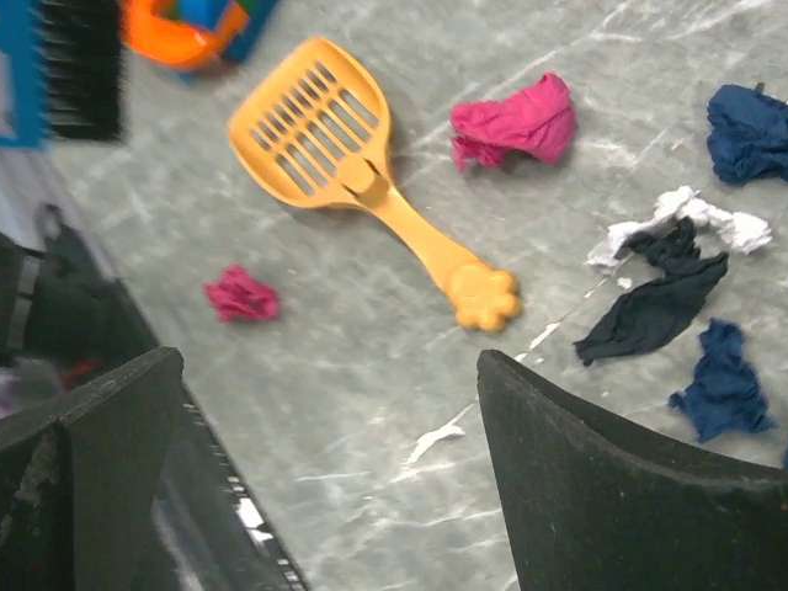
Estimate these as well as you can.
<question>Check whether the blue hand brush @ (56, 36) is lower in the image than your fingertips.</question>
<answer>No.</answer>
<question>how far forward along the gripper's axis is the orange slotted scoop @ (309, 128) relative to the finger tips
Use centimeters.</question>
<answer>The fingertips would come level with the orange slotted scoop @ (309, 128) after a forward move of 26.7 cm.</answer>
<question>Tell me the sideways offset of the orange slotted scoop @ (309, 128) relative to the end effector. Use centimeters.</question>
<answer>With respect to the gripper tips, the lateral displacement of the orange slotted scoop @ (309, 128) is 2.3 cm left.</answer>
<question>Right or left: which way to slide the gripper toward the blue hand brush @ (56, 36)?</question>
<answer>Relative to the gripper, the blue hand brush @ (56, 36) is on the left.</answer>
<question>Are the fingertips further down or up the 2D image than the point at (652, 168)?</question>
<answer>In the 2D image, the fingertips appear further down.</answer>
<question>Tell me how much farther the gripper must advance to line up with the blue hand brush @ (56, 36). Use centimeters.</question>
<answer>Ignoring sideways offset, the blue hand brush @ (56, 36) is ahead of the fingertips along the gripper's axis by 11.9 cm.</answer>
